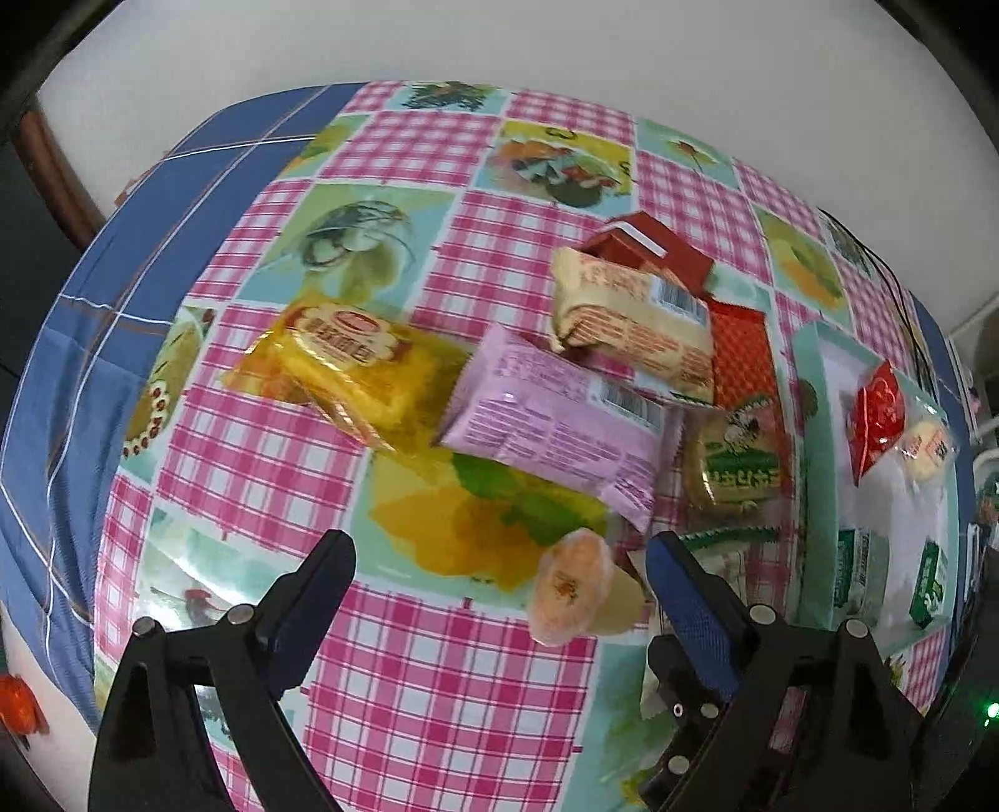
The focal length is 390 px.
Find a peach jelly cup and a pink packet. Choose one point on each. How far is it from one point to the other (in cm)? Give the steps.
Peach jelly cup: pixel (572, 588), depth ≈ 13.2 cm
Pink packet: pixel (556, 431), depth ≈ 14.0 cm
Difference in the image plane ≈ 5.8 cm
Depth difference = 14.0 - 13.2 = 0.8 cm
Total distance = √(difference in the image plane² + depth difference²) = √(5.8² + 0.8²) = 5.9 cm
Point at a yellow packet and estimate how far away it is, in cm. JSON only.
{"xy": [350, 369], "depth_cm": 13.2}
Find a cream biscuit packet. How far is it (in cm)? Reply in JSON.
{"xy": [631, 319], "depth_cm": 16.3}
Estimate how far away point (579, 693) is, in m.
0.140
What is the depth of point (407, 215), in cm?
21.8
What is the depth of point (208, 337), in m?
0.181
